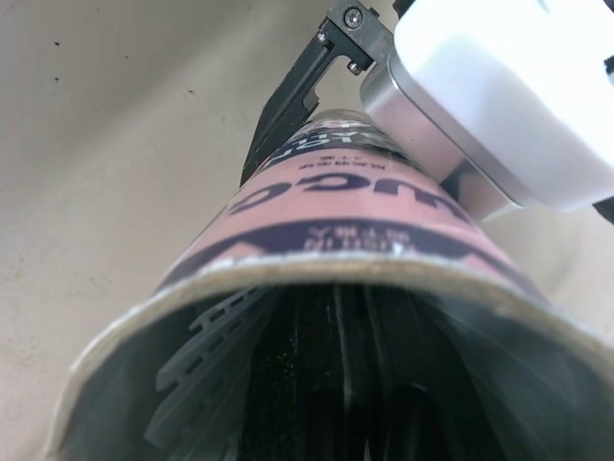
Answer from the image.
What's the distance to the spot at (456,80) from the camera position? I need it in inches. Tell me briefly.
The z-distance from the camera to the spot at (456,80) is 2.4in.
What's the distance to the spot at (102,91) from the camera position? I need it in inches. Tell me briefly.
The z-distance from the camera to the spot at (102,91) is 6.2in.
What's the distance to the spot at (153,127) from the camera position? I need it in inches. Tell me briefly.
The z-distance from the camera to the spot at (153,127) is 6.4in.
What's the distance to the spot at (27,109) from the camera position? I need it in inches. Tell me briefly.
The z-distance from the camera to the spot at (27,109) is 5.8in.
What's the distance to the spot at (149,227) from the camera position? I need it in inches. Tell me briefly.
The z-distance from the camera to the spot at (149,227) is 6.3in.
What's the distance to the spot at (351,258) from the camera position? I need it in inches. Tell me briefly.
The z-distance from the camera to the spot at (351,258) is 1.6in.
